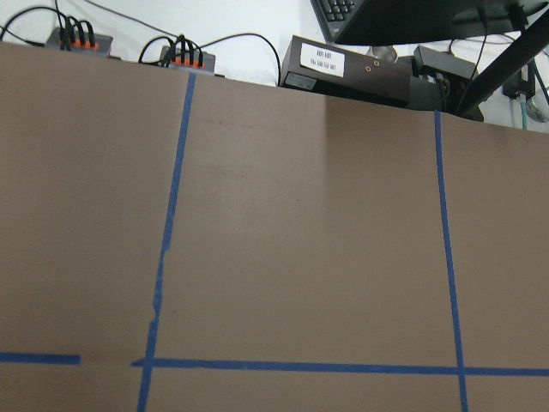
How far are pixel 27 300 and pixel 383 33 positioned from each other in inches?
23.58

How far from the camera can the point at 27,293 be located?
1.452ft

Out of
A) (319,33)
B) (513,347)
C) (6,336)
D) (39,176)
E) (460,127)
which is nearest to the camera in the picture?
(6,336)

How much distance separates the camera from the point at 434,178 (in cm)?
62.1

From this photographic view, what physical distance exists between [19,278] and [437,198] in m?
0.569

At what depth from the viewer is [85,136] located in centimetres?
51.7

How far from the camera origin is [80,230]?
47.7 centimetres

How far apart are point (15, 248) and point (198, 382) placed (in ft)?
0.856

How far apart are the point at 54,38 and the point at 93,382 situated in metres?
0.531

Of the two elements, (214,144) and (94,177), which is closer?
(94,177)

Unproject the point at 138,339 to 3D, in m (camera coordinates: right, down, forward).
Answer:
(-0.157, 0.154, 0.453)

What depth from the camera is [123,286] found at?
468 mm

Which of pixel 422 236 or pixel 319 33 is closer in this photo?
pixel 422 236

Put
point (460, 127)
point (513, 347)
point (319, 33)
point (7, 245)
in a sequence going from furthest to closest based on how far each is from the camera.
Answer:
point (319, 33), point (460, 127), point (513, 347), point (7, 245)

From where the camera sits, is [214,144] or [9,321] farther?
[214,144]

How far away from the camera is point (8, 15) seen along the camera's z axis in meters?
0.664

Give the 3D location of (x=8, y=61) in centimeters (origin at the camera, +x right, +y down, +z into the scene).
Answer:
(-35.8, -19.2, 52.8)

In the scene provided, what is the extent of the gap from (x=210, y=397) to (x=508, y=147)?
612 millimetres

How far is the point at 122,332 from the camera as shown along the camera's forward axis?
45.2 cm

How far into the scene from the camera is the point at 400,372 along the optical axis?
0.509 m

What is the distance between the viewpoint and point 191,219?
51.3 centimetres

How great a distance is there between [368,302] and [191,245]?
0.803 feet

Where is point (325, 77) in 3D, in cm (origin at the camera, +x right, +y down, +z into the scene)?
(8.6, -21.8, 68.0)
